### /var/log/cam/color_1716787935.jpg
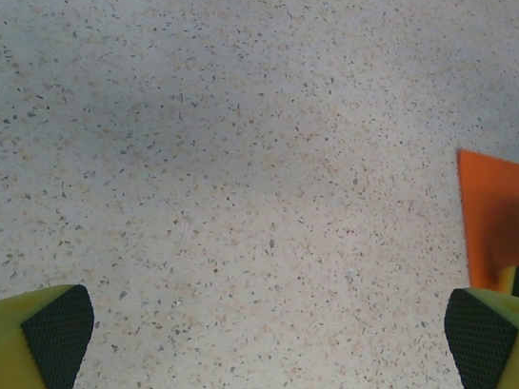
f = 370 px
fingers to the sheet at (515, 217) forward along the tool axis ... 22.5 centimetres
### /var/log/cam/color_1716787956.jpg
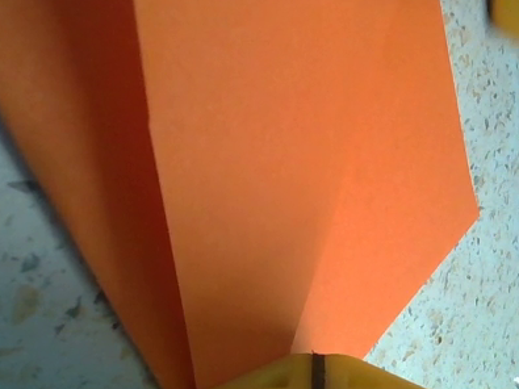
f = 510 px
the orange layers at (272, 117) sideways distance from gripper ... left by 0.8 centimetres
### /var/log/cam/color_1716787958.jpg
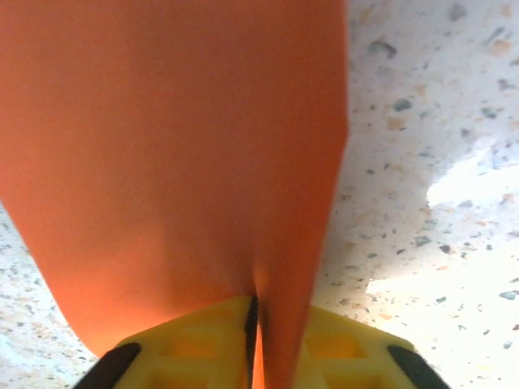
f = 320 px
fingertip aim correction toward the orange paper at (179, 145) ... left by 1.9 centimetres, then up by 5.1 centimetres
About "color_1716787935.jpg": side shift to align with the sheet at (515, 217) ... right by 23.4 centimetres
